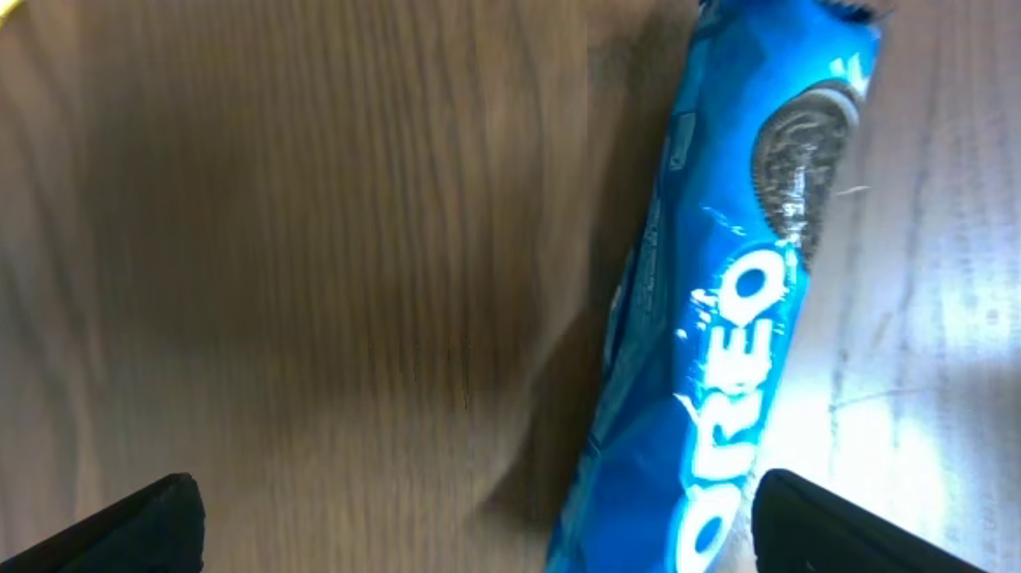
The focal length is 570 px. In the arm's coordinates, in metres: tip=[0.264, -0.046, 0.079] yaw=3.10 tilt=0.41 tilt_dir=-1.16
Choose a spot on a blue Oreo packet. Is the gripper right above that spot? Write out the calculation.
Blue Oreo packet: pixel (729, 349)
Where the gripper would land: (525, 401)
Offset right in the image ~ 0.052 m
Offset up in the image ~ 0.023 m
Image right, in the arm's axes = (cos(yaw), sin(yaw)) = (cos(3.10), sin(3.10)) = (-0.999, 0.042)
Image up, in the arm's axes = (-sin(yaw), cos(yaw)) = (-0.042, -0.999)
Move = offset right * image right + offset up * image up = 0.052 * (-0.999, 0.042) + 0.023 * (-0.042, -0.999) = (-0.053, -0.021) m
Goal = tip + move = (0.264, -0.046) + (-0.053, -0.021) = (0.211, -0.067) m
Length of the move = sqrt((-0.053)**2 + (-0.021)**2) = 0.057 m
Lined up (within 0.02 m)? 0.057 >= 0.02, so no
